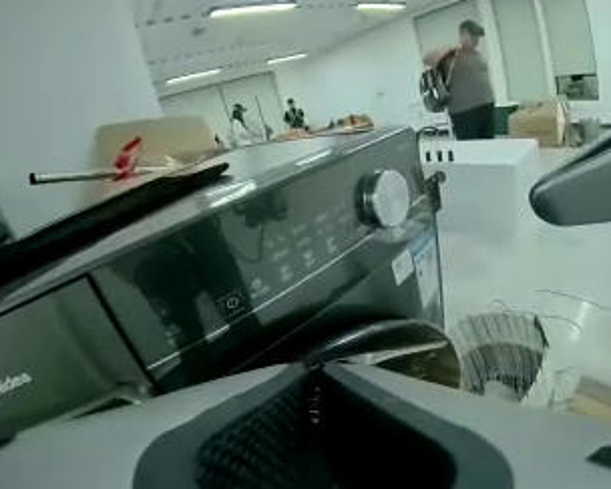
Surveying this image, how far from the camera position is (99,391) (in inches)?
8.64

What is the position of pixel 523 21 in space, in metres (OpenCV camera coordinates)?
(4.024, -4.006, 3.990)

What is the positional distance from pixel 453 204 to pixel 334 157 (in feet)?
8.01

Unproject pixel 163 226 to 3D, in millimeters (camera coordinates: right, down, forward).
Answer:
(-120, -14, 244)

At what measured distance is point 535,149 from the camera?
2.21 meters

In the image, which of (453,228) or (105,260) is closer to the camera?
(105,260)

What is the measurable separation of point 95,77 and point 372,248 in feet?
6.08

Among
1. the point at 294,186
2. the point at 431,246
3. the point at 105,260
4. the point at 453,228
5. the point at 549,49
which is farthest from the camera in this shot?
the point at 549,49

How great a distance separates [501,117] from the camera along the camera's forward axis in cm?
445.3

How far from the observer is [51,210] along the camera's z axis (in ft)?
4.23

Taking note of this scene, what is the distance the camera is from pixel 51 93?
1.21 m

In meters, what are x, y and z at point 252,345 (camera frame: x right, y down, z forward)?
(-0.052, 0.099, 0.292)

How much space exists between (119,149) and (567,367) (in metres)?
2.47

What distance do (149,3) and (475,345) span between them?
14.836ft

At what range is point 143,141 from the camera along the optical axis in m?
1.46

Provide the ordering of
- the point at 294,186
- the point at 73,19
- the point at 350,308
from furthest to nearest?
the point at 73,19, the point at 350,308, the point at 294,186

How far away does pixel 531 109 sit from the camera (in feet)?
12.32

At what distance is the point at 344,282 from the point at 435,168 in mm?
2410

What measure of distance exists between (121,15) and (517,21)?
20.668ft

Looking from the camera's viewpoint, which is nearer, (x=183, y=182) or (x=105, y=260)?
(x=105, y=260)

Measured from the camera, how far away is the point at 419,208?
0.41 m

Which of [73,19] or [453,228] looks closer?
[73,19]

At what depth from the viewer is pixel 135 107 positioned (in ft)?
5.21
